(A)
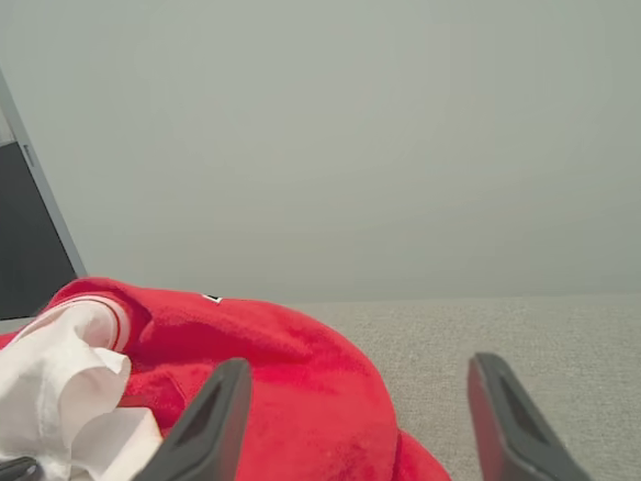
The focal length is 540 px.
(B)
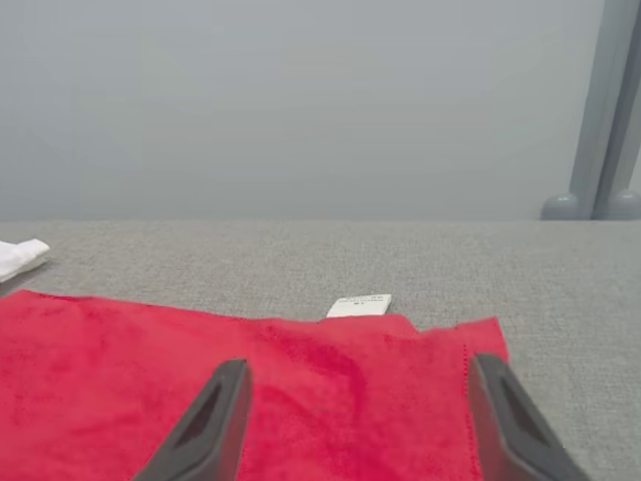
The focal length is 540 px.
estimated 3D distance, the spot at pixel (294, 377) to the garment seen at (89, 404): 8 cm.
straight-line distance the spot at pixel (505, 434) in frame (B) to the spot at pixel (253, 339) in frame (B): 17 cm.
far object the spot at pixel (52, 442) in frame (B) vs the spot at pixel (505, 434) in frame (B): The spot at pixel (52, 442) in frame (B).
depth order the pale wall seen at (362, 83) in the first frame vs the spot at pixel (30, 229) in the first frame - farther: The spot at pixel (30, 229) in the first frame.
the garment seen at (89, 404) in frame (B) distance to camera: 21 cm.
